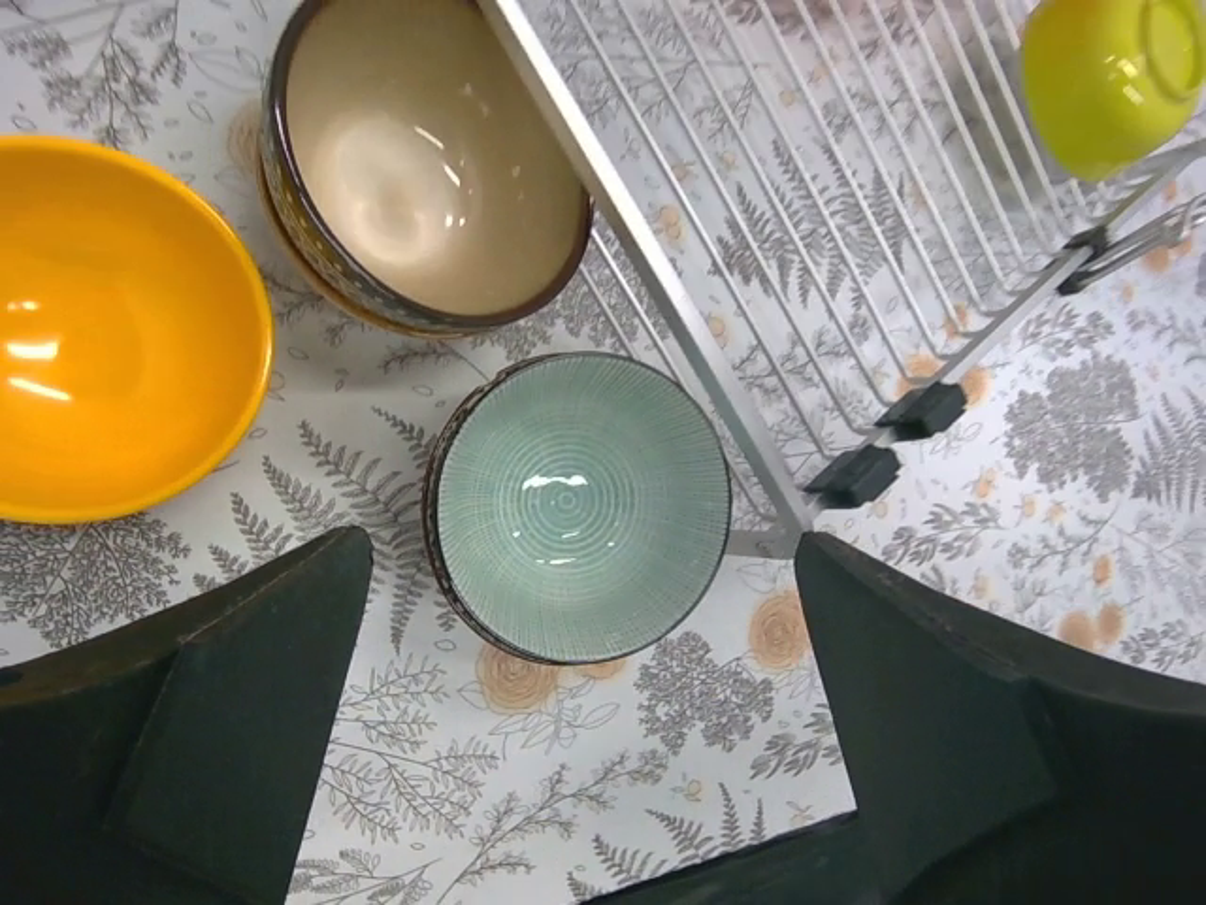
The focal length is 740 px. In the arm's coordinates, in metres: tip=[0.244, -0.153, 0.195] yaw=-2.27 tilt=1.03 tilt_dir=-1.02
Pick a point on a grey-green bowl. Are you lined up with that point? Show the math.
Grey-green bowl: pixel (579, 506)
Where the gripper would land, going straight down: (433, 532)
Gap right in the picture ~ 0.063 m
Gap up in the picture ~ 0.009 m
Picture right, in the arm's axes = (cos(yaw), sin(yaw)) = (cos(-2.27), sin(-2.27)) = (-0.644, -0.765)
Picture up, in the arm's axes = (-sin(yaw), cos(yaw)) = (0.765, -0.644)
Move = gap right * picture right + gap up * picture up = 0.063 * (-0.644, -0.765) + 0.009 * (0.765, -0.644) = (-0.034, -0.054) m
Goal = tip + move = (0.244, -0.153) + (-0.034, -0.054) = (0.210, -0.207) m
Length of the move = sqrt((-0.034)**2 + (-0.054)**2) = 0.064 m
Lined up (within 0.02 m)? 0.064 >= 0.02, so no
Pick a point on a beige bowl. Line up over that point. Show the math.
Beige bowl: pixel (424, 159)
Where the gripper would land, going straight down: (433, 532)
Gap right in the picture ~ -0.001 m
Gap up in the picture ~ 0.138 m
Picture right, in the arm's axes = (cos(yaw), sin(yaw)) = (cos(-2.27), sin(-2.27)) = (-0.644, -0.765)
Picture up, in the arm's axes = (-sin(yaw), cos(yaw)) = (0.765, -0.644)
Move = gap right * picture right + gap up * picture up = -0.001 * (-0.644, -0.765) + 0.138 * (0.765, -0.644) = (0.106, -0.088) m
Goal = tip + move = (0.244, -0.153) + (0.106, -0.088) = (0.350, -0.241) m
Length of the move = sqrt(0.106**2 + (-0.088)**2) = 0.138 m
Already lined up (within 0.02 m)? 0.138 >= 0.02, so no
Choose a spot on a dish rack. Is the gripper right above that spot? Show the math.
Dish rack: pixel (792, 210)
Where the gripper would land, going straight down: (433, 532)
Gap right in the picture ~ 0.211 m
Gap up in the picture ~ 0.172 m
Picture right, in the arm's axes = (cos(yaw), sin(yaw)) = (cos(-2.27), sin(-2.27)) = (-0.644, -0.765)
Picture up, in the arm's axes = (-sin(yaw), cos(yaw)) = (0.765, -0.644)
Move = gap right * picture right + gap up * picture up = 0.211 * (-0.644, -0.765) + 0.172 * (0.765, -0.644) = (-0.004, -0.272) m
Goal = tip + move = (0.244, -0.153) + (-0.004, -0.272) = (0.240, -0.425) m
Length of the move = sqrt((-0.004)**2 + (-0.272)**2) = 0.272 m
Lined up (within 0.02 m)? 0.272 >= 0.02, so no
